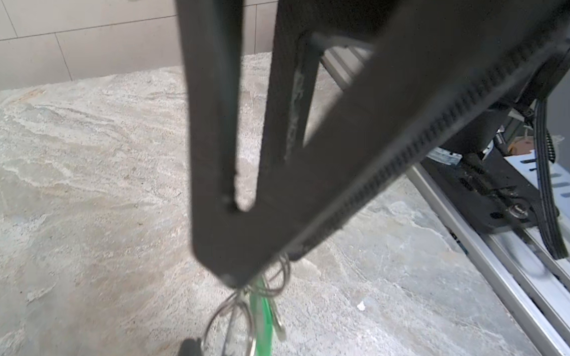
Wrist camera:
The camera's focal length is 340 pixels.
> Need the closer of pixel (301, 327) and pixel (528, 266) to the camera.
Pixel (301, 327) sits closer.
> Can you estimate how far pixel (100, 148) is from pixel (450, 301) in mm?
I get 368 mm.
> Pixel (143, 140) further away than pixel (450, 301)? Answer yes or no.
Yes
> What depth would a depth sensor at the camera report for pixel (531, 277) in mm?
Roughly 324 mm.
